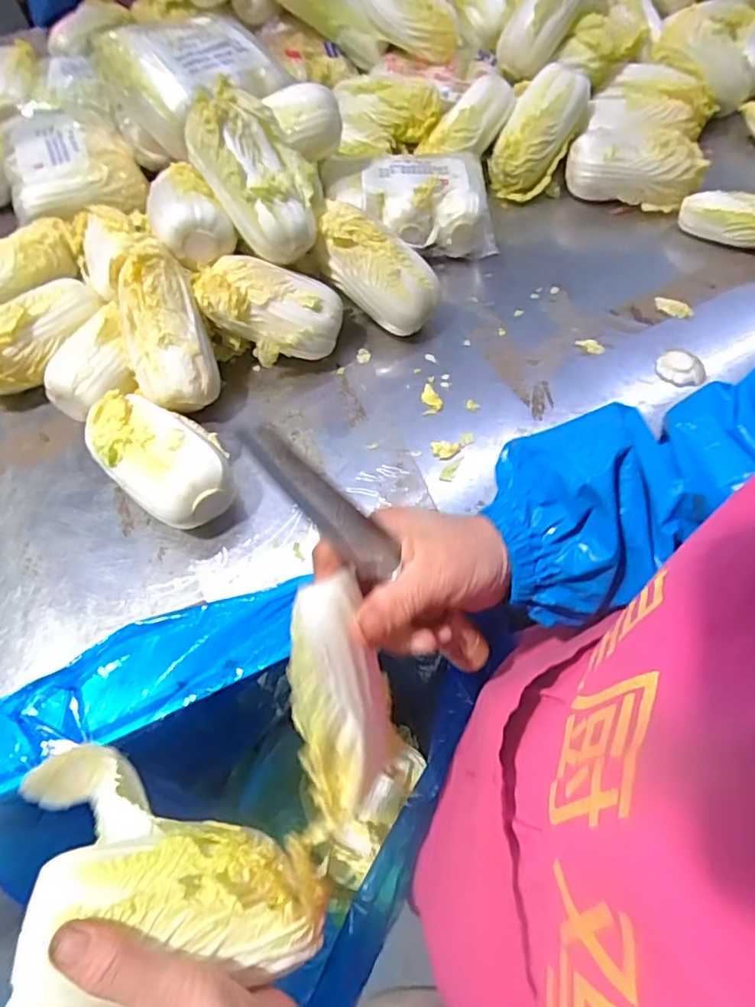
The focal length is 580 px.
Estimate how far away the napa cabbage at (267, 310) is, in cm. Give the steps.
Edge pixels: (192, 288), (338, 339)
Physical span ≈ 15.4 cm
Span in the image = √((338 - 192)² + (339 - 288)²) = 155 px
Depth = focal length · physical span / span in the image = 580 · 15.4 / 155 = 57.6 cm
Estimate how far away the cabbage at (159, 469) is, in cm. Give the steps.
Edge pixels: (99, 400), (223, 514)
Physical span ≈ 14.9 cm
Span in the image = √((223 - 99)² + (514 - 400)²) = 168 px
Depth = focal length · physical span / span in the image = 580 · 14.9 / 168 = 51.4 cm
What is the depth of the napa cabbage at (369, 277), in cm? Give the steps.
Edge pixels: (319, 217), (431, 316)
Physical span ≈ 15.7 cm
Span in the image = √((431 - 319)² + (316 - 217)²) = 149 px
Depth = focal length · physical span / span in the image = 580 · 15.7 / 149 = 61.1 cm
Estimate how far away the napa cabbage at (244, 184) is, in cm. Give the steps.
Edge pixels: (200, 90), (308, 252)
Physical span ≈ 18.9 cm
Span in the image = √((308 - 200)² + (252 - 90)²) = 195 px
Depth = focal length · physical span / span in the image = 580 · 18.9 / 195 = 56.2 cm
